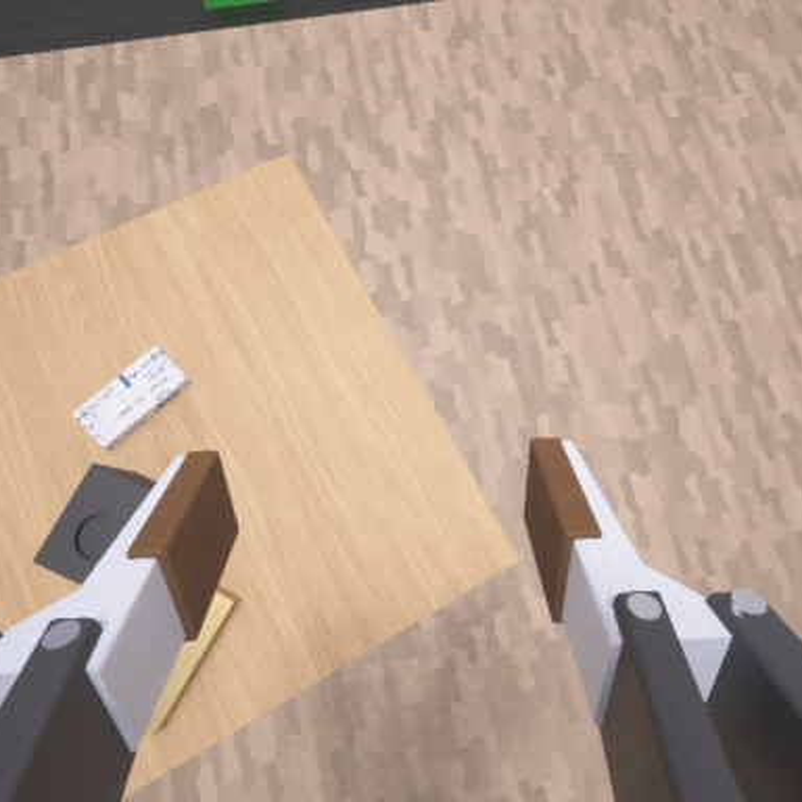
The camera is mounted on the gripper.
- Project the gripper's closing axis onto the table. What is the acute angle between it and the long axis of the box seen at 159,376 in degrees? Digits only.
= 43
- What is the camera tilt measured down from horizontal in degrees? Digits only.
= 76
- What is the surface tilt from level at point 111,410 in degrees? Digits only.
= 0
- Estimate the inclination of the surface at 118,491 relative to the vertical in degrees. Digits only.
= 89
